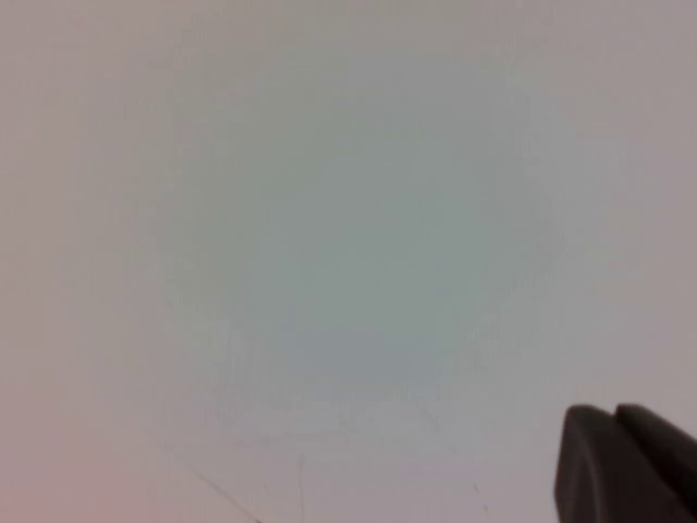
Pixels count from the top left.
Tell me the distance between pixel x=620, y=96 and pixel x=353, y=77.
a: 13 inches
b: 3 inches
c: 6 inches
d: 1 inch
c
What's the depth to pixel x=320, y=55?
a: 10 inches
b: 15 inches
b
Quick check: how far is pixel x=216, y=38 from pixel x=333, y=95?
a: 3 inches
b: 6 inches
a
